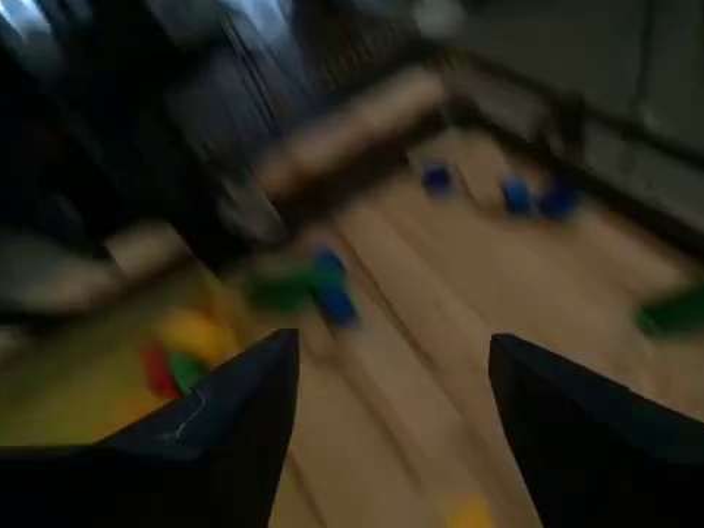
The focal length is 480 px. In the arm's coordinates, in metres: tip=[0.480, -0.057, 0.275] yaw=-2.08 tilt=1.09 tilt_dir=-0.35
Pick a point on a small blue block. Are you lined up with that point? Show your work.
Small blue block: at (336, 305)
Spot straight below the gripper: below the image
Error right in the image ≈ -0.111 m
Error up in the image ≈ 0.213 m
Image right, in the arm's axes = (cos(yaw), sin(yaw)) = (cos(-2.08), sin(-2.08)) = (-0.487, -0.873)
Image up, in the arm's axes = (-sin(yaw), cos(yaw)) = (0.873, -0.487)
Move = error right · image right + error up · image up = -0.111 · (-0.487, -0.873) + 0.213 · (0.873, -0.487) = (0.240, -0.007) m
Target = tip + move = (0.480, -0.057) + (0.240, -0.007) = (0.720, -0.064) m
Distance to move = √(0.240² + (-0.007)²) = 0.240 m
Lined up (within 0.02 m)? 0.240 ≥ 0.02, so no
